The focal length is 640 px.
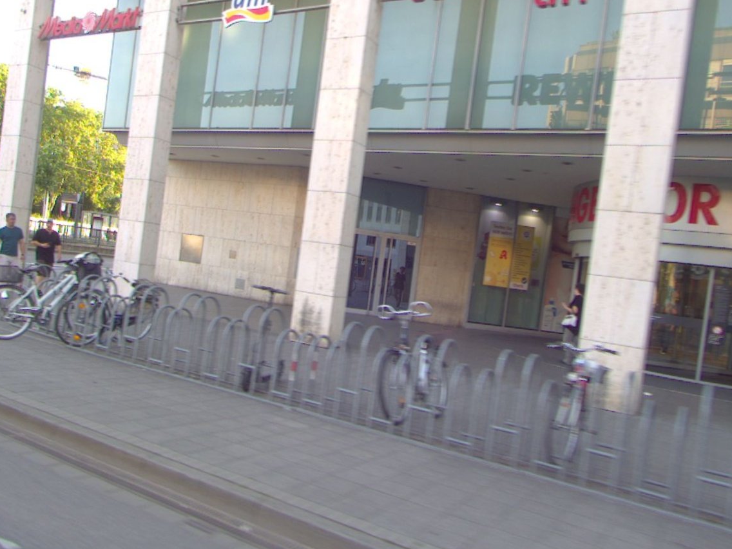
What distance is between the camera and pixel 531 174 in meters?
15.8

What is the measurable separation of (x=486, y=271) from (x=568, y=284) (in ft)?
9.52

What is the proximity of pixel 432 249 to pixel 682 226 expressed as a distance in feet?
26.4

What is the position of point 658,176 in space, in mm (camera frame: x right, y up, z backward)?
(4031, 1301, -9101)

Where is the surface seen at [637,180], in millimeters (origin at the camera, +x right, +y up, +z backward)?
(3810, 1274, -9230)

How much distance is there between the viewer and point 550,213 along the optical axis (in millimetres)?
21510

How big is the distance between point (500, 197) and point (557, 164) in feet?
20.8

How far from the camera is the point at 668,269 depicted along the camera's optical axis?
16.2 m

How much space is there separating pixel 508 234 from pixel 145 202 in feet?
39.0

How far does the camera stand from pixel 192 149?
1852 cm

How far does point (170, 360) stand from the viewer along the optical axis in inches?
346

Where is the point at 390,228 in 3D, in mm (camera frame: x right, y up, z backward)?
(755, 1397, -20159)

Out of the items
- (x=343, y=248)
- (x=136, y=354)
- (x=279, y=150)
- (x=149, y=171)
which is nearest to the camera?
(x=136, y=354)

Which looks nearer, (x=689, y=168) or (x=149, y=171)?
(x=689, y=168)

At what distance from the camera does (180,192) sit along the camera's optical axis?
70.1 feet

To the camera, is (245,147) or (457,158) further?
(245,147)

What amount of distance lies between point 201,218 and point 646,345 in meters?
15.4

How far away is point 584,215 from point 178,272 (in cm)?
1295

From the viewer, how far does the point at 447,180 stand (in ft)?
60.4

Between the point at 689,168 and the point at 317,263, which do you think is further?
the point at 689,168

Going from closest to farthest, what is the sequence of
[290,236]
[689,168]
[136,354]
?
[136,354], [689,168], [290,236]

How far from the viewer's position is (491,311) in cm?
2409

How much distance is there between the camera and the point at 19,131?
16.2 meters
